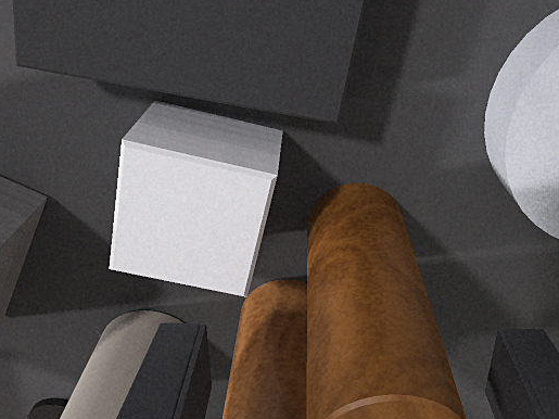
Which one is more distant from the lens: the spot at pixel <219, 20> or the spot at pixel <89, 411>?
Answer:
the spot at pixel <89, 411>
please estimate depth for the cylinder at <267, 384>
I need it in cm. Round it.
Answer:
14 cm
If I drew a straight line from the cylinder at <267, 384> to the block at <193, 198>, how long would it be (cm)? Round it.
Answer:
5 cm
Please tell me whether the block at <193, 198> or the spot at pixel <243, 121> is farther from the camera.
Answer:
the spot at pixel <243, 121>
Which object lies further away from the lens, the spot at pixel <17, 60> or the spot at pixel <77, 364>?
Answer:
the spot at pixel <77, 364>
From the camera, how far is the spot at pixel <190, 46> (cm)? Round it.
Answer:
13 cm
